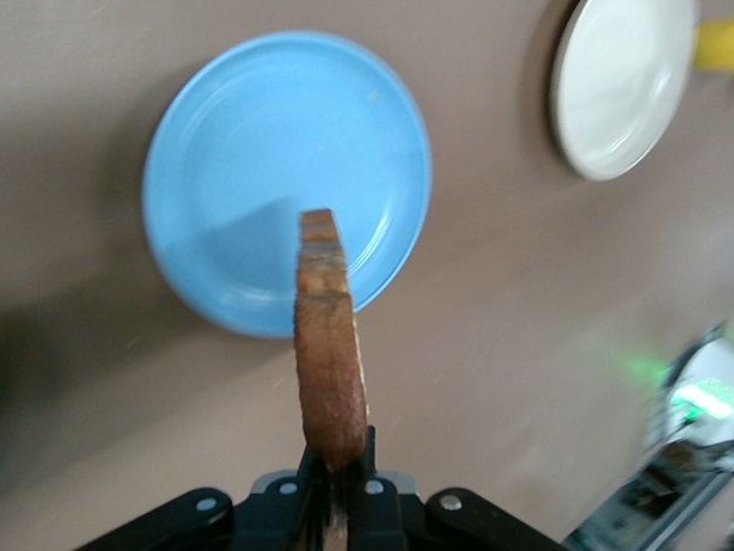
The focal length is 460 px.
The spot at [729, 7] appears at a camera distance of 49.4 cm.
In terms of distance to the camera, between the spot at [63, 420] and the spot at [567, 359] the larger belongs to the spot at [567, 359].
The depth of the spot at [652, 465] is 91.9 cm.
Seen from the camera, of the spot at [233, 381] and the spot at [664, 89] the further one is the spot at [664, 89].
